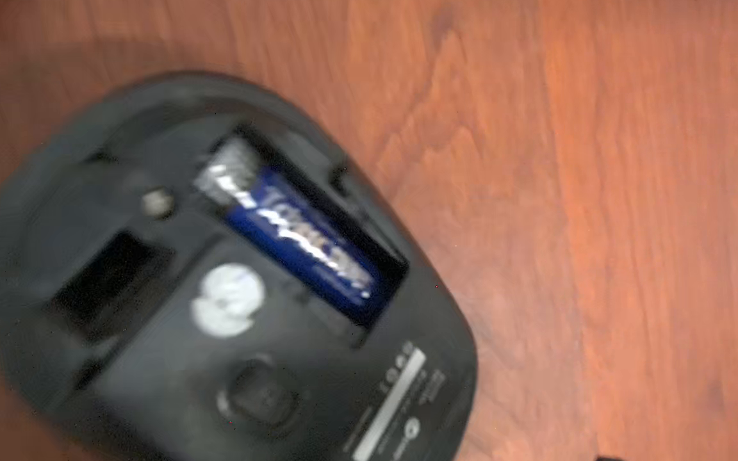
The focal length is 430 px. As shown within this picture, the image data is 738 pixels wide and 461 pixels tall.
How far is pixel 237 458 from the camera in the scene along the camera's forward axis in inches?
2.82

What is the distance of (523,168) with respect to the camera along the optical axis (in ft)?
0.394

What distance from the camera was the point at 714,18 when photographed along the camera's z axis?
0.140m

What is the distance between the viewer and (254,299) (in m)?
0.073

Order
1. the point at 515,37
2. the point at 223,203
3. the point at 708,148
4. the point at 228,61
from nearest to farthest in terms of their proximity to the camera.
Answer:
the point at 223,203 → the point at 228,61 → the point at 515,37 → the point at 708,148

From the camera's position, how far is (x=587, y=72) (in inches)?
4.90

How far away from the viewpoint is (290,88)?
10.0cm

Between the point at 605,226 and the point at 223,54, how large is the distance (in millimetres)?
119

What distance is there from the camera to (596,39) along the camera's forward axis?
0.125m

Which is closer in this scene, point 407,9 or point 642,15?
point 407,9

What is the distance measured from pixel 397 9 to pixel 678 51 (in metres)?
0.105

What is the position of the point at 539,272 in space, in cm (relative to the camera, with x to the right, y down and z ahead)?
(5.2, 1.2, 12.5)

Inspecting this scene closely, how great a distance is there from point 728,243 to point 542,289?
9.2cm

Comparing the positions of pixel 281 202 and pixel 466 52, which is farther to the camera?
pixel 466 52

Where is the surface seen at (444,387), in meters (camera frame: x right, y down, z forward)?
(0.016, 0.031, 0.090)

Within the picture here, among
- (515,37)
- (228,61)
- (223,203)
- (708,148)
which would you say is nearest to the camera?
(223,203)

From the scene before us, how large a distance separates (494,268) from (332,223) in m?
0.059

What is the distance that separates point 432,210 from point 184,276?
63 mm

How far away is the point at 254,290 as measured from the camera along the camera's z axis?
7.3 centimetres

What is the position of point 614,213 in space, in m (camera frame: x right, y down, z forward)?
(0.081, -0.005, 0.132)

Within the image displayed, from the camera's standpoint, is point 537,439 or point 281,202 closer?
point 281,202

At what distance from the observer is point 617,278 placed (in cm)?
13.5

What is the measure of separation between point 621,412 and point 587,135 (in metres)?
0.090
